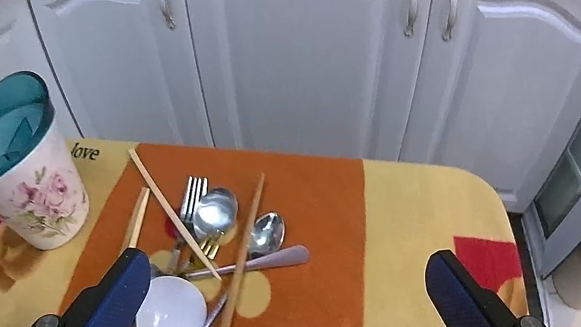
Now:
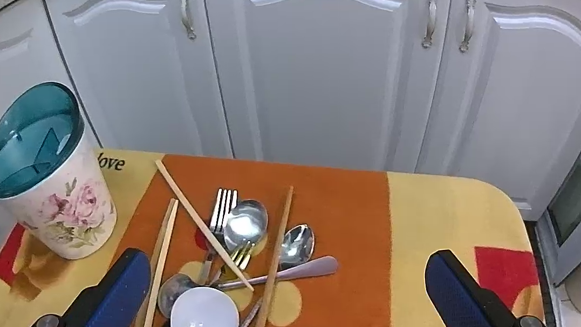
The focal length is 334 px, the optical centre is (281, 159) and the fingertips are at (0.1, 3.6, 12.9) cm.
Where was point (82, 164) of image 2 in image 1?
[51, 152]
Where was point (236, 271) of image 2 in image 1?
[204, 260]
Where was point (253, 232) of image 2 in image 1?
[222, 220]
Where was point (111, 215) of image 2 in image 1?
[83, 204]
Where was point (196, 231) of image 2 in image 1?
[166, 219]
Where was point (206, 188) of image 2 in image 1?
[177, 176]
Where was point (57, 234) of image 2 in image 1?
[29, 224]
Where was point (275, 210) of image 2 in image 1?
[246, 198]
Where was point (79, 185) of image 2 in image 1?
[48, 173]
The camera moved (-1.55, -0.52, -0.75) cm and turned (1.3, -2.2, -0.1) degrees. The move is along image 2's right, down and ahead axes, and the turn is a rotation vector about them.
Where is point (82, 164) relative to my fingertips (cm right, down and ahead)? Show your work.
In image 1: (51, 152)
Lens distortion: too large to triangulate
Estimated depth ≈ 25.1 cm
Right of the camera ≈ -17.2 cm
Down from the camera ≈ 0.4 cm
From the fingertips = (right, down, depth) - fingertips = (-17.2, 0.4, 25.1) - (0.1, 3.6, 12.9) = (-17.3, -3.2, 12.2) cm
Would the fingertips close on that exact spot? no
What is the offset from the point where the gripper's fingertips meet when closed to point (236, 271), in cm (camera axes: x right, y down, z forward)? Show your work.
In image 1: (204, 260)
Lens distortion: too large to triangulate
Estimated depth ≈ 26.8 cm
Right of the camera ≈ -3.9 cm
Down from the camera ≈ 9.5 cm
From the fingertips = (right, down, depth) - fingertips = (-3.9, 9.5, 26.8) - (0.1, 3.6, 12.9) = (-4.0, 5.9, 13.9) cm
Would the fingertips close on that exact spot? no
